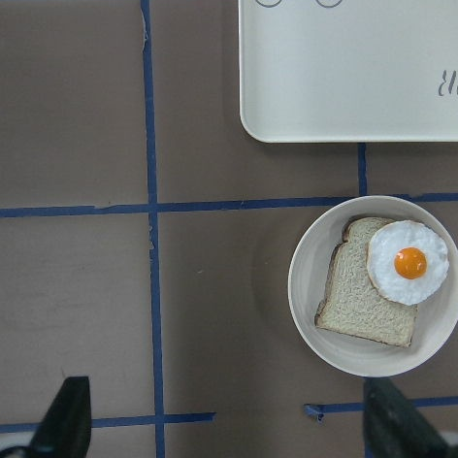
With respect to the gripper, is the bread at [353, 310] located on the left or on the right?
right
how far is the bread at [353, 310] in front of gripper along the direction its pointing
32.6 cm
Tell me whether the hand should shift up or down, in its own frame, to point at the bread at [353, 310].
down
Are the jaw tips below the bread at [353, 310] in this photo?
yes
